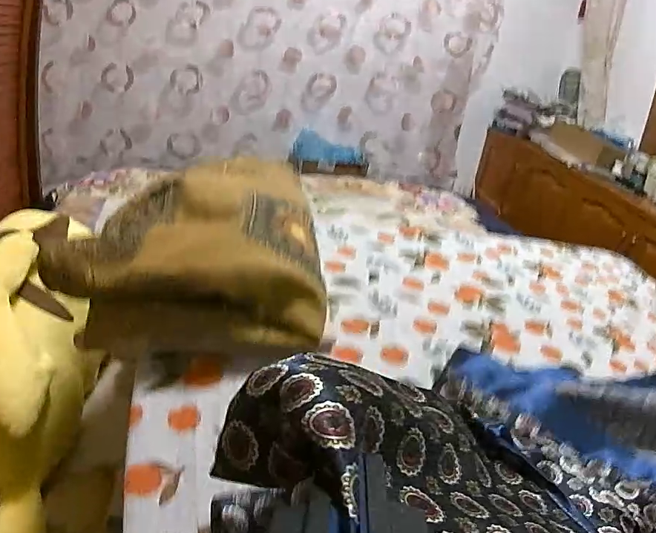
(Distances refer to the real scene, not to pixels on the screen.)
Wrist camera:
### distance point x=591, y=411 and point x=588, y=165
Roughly 6.0 ft in a straight line.

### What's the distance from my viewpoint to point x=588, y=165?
5.7 ft or so.

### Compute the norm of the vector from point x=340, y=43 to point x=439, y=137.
It's about 2.3 ft.

